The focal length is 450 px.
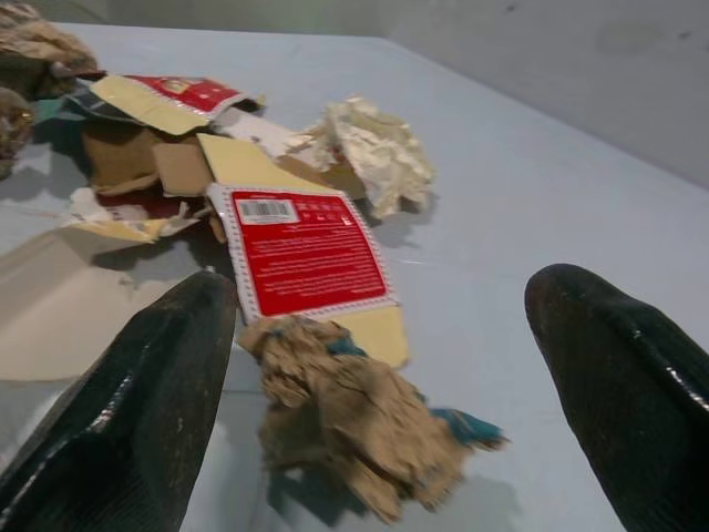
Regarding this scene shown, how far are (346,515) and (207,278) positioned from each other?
138mm

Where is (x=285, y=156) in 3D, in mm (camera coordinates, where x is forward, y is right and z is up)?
(325, -51, 74)

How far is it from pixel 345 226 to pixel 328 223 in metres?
0.01

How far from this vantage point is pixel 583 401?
8.2 centimetres

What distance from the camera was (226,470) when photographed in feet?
0.61

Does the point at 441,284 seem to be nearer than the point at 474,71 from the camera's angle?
Yes

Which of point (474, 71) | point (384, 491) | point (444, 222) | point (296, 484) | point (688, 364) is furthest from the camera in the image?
point (474, 71)

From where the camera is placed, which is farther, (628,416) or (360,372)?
(360,372)

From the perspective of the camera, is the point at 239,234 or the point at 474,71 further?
the point at 474,71

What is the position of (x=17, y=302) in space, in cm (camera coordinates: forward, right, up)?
(19.5, -14.9, -1.9)

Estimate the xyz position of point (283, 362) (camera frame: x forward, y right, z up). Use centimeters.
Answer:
(16.9, -2.8, -3.9)

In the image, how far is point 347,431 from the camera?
157 mm

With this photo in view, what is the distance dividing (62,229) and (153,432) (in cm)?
17.0

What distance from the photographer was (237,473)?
18.5cm

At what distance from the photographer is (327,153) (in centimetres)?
36.5

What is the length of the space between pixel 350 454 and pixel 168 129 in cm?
26.4

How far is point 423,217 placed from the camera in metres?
0.37

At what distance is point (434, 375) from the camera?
0.25 m

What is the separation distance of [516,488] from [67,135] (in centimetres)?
37.1

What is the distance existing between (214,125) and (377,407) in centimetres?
25.8

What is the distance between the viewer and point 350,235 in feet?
0.90

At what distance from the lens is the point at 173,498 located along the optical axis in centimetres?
6.9

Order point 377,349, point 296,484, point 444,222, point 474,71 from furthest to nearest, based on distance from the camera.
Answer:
point 474,71 → point 444,222 → point 377,349 → point 296,484
